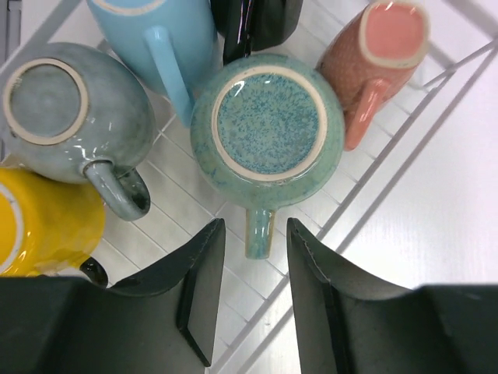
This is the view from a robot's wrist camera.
the grey-blue cup at <78, 114> approach depth from the gripper tips ... 7.1 cm
required lateral move for the grey-blue cup at <78, 114> ... left
forward fingertip travel left to the rack at <254, 315> ... 0.6 cm
the teal mug at <165, 39> from gripper fingertips ... 12.6 cm
